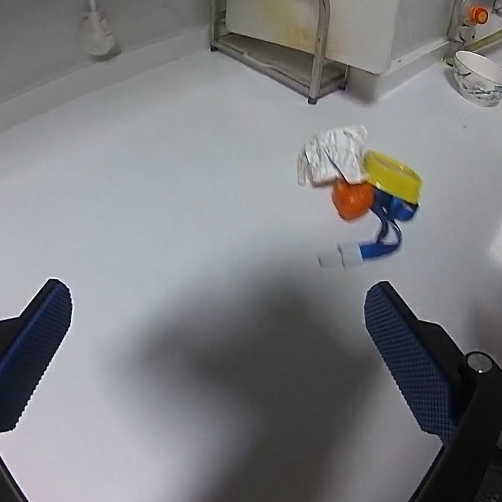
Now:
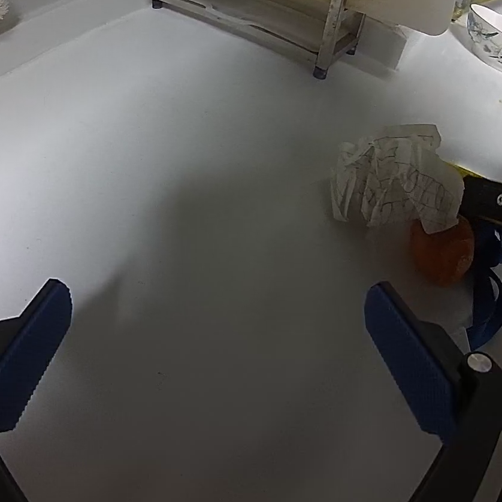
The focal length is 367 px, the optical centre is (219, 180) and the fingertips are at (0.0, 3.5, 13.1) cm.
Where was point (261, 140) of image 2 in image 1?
[260, 137]
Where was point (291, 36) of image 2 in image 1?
[295, 75]
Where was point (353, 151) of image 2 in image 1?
[310, 144]
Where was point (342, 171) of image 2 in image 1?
[302, 153]
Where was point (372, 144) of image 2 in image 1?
[317, 138]
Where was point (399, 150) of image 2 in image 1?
[332, 138]
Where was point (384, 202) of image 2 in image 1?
[321, 167]
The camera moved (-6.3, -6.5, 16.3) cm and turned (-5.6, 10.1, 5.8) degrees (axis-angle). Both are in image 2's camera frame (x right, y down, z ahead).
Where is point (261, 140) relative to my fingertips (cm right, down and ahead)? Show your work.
In image 1: (260, 137)
Lens distortion: small
With the camera's turn undone = (260, 137) rotated by (5.6, -10.1, -5.8) degrees = (189, 100)
Disparity in x = 189 − 261 = -72 px
Pixels from centre = 189 − 219 = -30 px
Depth = (focal length × move right − pixels from centre × move ahead) / disparity = (367 × (-6.3) − (-30) × 16.3) / (-72) = (-2312.1 − (-489)) / (-72) = -1823.1 / (-72) = 25.3 cm
Right of the camera = (x − centre x) × depth / focal length = (261 − 219) × 25.3 / 367 = 2.9 cm
Down from the camera = (y − centre y) × depth / focal length = (140 − 180) × 25.3 / 367 = -2.8 cm
Offset = (right, down, depth) − fingertips = (2.9, -2.8, 25.3) − (0.0, 3.5, 13.1) = (2.9, -6.3, 12.2) cm
If I closed now, would that point be between the fingertips? no
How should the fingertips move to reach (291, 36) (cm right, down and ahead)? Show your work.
In image 1: (295, 75)
Lens distortion: significant, but it mostly cancels in the depth
With the camera's turn undone = (295, 75) rotated by (5.6, -10.1, -5.8) degrees = (218, 33)
Disparity in x = 218 − 291 = -73 px
Pixels from centre = 218 − 219 = -1 px
Depth = (focal length × move right − pixels from centre × move ahead) / disparity = (367 × (-6.3) − (-1) × 16.3) / (-73) = (-2312.1 − (-16.3)) / (-73) = -2295.8 / (-73) = 31.4 cm
Right of the camera ≈ 6.6 cm
Down from the camera ≈ -13.2 cm
Offset = (right, down, depth) − fingertips = (6.6, -13.2, 31.4) − (0.0, 3.5, 13.1) = (6.6, -16.7, 18.3) cm
If I closed now, would that point be between the fingertips? no
